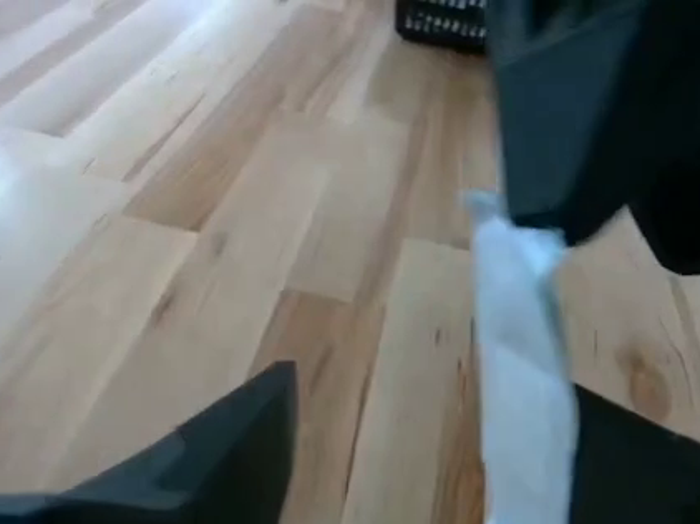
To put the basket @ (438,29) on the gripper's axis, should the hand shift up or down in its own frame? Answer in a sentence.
For pointing at the basket @ (438,29), the required vertical shift in the gripper's frame is up.
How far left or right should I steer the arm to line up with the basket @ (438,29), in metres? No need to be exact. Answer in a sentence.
The left-right offset of the basket @ (438,29) with respect to the end effector is 0.05 m right.
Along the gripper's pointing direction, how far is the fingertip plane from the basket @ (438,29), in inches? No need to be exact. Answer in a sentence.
To be level with the basket @ (438,29), the gripper must still advance 16 in.
